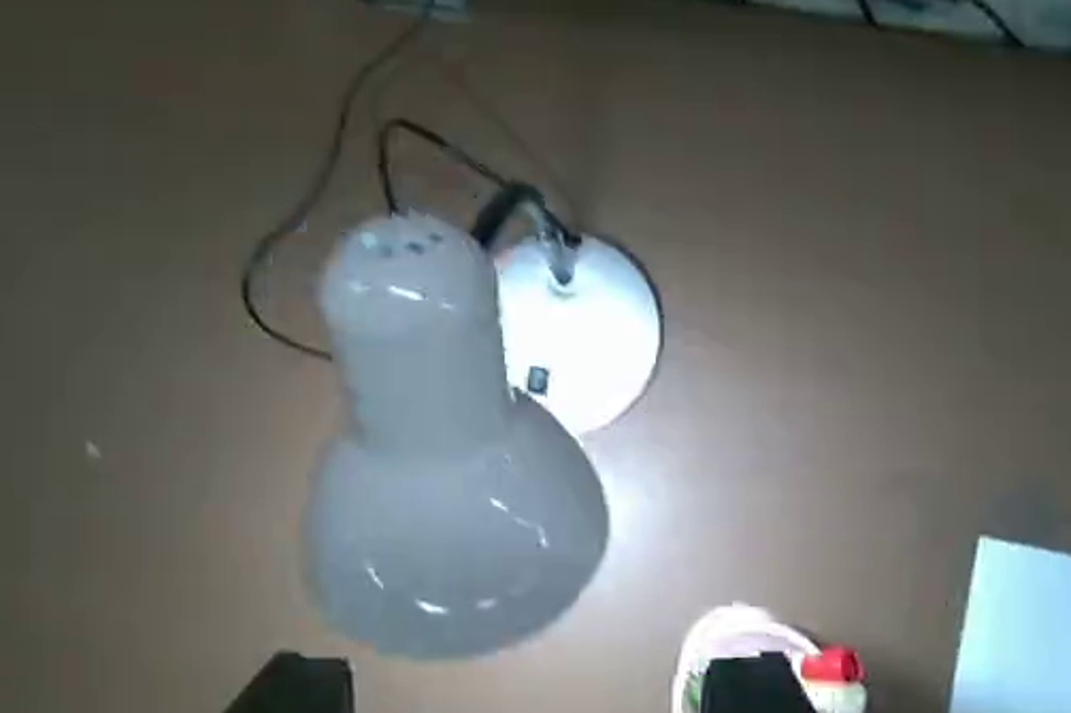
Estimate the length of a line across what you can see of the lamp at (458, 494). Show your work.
Physical size ≈ 12.8 cm
Opposite edges: (450, 656), (473, 242)
Size in the image = √((473 − 450)² + (656 − 242)²) = 415 px
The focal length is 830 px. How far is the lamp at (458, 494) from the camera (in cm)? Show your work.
Depth = focal length × physical size / size in the image = 830 × 12.8 / 415 = 25.6 cm
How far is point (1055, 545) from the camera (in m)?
0.521
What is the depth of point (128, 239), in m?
0.609
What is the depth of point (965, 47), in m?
0.557
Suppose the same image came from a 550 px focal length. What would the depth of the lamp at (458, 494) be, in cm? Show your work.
Depth = focal length × physical size / size in the image = 550 × 12.8 / 415 = 17.0 cm
